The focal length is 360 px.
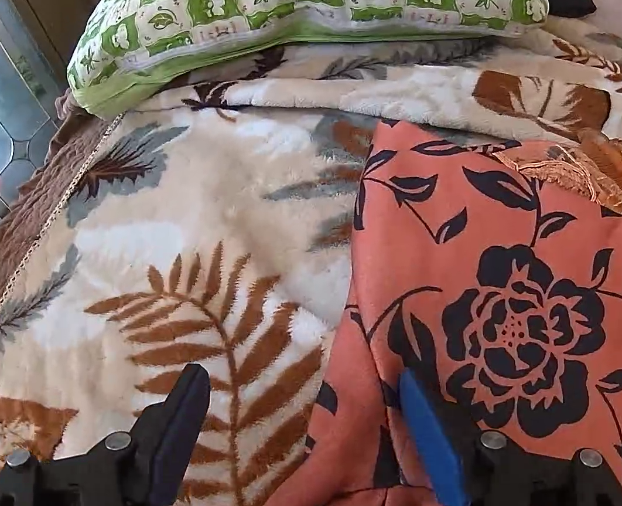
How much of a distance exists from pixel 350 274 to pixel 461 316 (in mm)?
64

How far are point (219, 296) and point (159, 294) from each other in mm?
43

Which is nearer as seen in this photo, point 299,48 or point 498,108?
point 498,108

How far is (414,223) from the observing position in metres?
0.147

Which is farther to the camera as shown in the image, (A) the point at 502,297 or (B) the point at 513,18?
(B) the point at 513,18

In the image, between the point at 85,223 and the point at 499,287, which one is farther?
the point at 85,223

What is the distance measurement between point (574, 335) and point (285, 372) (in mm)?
121

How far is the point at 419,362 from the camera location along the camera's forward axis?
0.378 feet

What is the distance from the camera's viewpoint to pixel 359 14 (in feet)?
0.854

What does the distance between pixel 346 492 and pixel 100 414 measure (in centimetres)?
13.2

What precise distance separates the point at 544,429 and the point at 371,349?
0.069 m

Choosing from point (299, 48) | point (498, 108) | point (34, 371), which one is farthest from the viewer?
point (299, 48)

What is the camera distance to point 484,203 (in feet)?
0.492

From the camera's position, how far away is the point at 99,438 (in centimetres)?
13.6

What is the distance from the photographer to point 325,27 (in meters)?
0.285

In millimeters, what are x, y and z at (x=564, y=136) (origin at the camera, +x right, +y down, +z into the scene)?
(179, -85, 198)

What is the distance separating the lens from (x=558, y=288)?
12.1 centimetres

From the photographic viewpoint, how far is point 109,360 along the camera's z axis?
17.1 centimetres

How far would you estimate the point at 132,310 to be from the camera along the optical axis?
0.624ft

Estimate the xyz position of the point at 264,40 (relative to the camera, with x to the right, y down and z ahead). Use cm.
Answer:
(-4.2, -20.0, 29.4)

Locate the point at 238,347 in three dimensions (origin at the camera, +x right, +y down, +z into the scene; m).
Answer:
(-0.033, 0.043, 0.160)

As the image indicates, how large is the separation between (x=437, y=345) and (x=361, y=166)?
5.27 inches

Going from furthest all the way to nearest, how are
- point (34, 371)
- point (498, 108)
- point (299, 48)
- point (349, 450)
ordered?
point (299, 48), point (498, 108), point (34, 371), point (349, 450)
